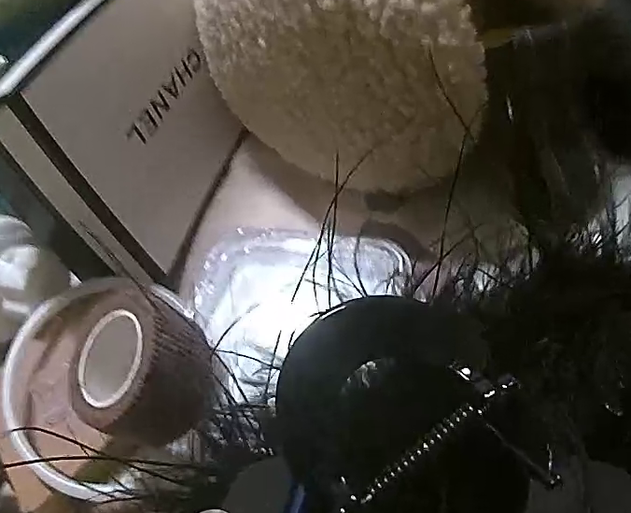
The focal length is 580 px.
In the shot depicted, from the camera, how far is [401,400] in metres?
0.102

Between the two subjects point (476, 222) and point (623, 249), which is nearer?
point (623, 249)

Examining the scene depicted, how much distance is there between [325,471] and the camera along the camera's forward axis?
0.319 ft

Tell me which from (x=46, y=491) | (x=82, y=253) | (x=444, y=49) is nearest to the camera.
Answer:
(x=444, y=49)

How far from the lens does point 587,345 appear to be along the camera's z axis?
0.130 m

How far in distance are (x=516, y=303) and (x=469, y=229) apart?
0.144ft

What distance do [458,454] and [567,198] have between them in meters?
0.104

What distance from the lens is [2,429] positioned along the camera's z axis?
0.616ft

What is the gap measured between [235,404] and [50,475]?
0.071 metres

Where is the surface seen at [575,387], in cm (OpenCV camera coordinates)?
(6.1, 3.1, 12.4)

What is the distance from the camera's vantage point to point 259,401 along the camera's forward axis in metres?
0.164

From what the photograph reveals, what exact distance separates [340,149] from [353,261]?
0.036 metres

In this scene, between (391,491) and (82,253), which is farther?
(82,253)

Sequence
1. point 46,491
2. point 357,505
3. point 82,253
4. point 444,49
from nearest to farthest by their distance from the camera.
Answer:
point 357,505
point 444,49
point 46,491
point 82,253

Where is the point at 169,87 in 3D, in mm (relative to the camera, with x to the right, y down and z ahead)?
(-58, -64, 212)

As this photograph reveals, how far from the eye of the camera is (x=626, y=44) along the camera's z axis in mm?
170

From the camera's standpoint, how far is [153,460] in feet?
0.565

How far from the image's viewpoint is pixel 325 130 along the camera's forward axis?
17.7 cm

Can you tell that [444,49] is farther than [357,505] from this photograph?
Yes

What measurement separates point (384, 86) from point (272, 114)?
0.051 meters

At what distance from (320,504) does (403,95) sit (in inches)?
4.16

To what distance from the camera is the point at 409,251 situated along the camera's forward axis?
0.603 ft

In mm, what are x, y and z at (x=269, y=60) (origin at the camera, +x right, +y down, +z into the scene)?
(-16, -60, 170)
